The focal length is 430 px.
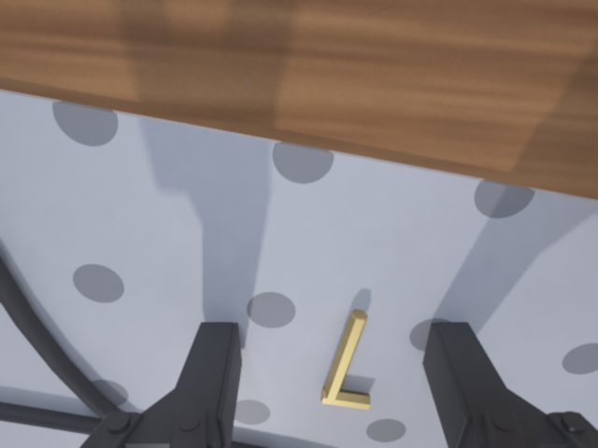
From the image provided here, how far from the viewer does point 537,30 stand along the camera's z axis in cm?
8.2

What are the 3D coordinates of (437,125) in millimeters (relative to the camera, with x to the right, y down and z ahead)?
(30, -21, 93)

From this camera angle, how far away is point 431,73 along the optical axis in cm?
8.7

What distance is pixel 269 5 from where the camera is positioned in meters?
0.081

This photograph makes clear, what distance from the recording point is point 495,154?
0.096 m

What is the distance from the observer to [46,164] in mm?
98

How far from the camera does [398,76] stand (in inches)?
3.45

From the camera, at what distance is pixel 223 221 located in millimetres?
105

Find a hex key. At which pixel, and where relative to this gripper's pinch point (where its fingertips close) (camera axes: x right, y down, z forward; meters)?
[342, 364], offset (0.003, 0.006, 0.000)

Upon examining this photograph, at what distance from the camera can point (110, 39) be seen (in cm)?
8.5

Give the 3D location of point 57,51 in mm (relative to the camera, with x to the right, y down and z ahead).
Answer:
(-48, -34, 87)
